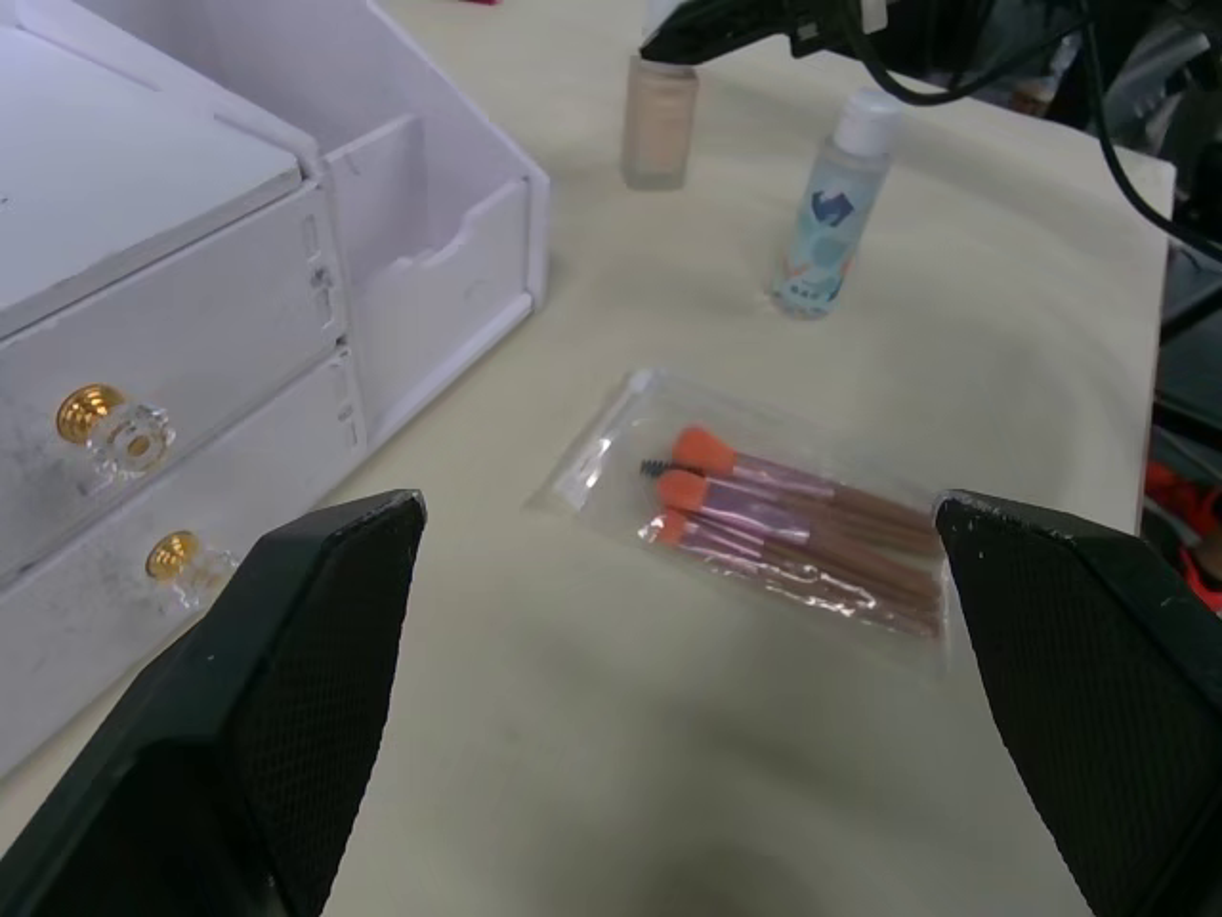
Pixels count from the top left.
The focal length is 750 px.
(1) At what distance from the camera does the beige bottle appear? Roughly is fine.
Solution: 40 cm
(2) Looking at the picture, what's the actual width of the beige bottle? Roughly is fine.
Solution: 4 cm
